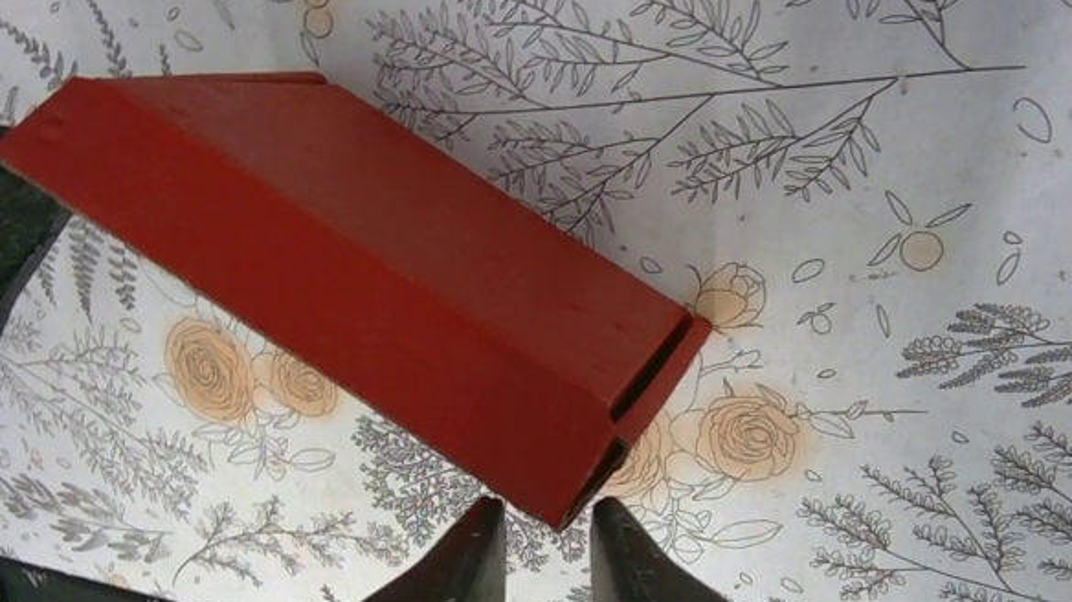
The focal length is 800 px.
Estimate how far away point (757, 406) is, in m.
0.214
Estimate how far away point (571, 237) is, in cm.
21.1
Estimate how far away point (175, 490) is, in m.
0.316
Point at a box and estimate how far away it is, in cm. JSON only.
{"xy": [351, 241], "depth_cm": 14.0}
